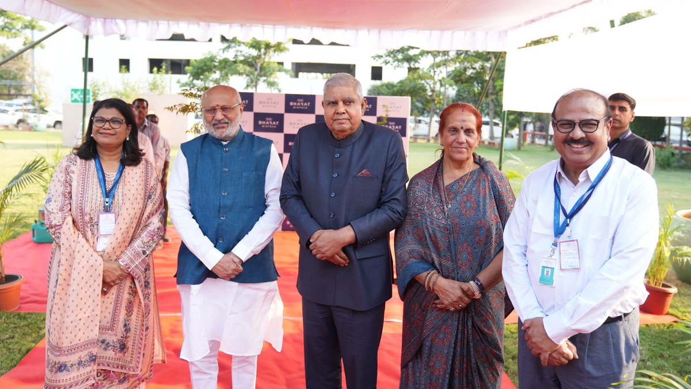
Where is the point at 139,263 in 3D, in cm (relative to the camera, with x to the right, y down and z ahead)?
(-101, 34, 260)

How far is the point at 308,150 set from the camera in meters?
2.57

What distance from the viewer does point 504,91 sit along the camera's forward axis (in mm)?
5805

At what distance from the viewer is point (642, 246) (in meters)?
1.73

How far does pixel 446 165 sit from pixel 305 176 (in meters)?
0.66

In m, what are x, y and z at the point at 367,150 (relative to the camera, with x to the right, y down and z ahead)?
(0.10, -0.21, 2.48)

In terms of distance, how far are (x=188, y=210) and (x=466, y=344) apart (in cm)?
148

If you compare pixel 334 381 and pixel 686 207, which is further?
pixel 686 207

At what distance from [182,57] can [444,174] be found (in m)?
29.9

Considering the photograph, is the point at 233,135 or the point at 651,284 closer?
the point at 233,135

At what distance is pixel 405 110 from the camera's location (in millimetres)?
7066

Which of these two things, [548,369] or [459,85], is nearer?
[548,369]

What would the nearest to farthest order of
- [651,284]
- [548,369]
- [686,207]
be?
[548,369] < [651,284] < [686,207]

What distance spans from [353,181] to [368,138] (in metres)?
0.23

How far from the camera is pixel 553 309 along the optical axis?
1.88m

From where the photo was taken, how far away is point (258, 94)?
6957 millimetres

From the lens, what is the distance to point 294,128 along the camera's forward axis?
6.98 metres

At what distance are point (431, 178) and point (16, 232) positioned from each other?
6.89 m

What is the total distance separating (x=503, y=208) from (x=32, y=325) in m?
3.54

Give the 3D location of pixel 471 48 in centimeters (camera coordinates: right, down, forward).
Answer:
(136, -158, 571)

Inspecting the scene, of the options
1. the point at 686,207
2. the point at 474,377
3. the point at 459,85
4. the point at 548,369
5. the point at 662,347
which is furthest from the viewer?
the point at 459,85

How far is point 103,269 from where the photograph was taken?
8.27 feet

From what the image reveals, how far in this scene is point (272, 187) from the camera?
2.70 m
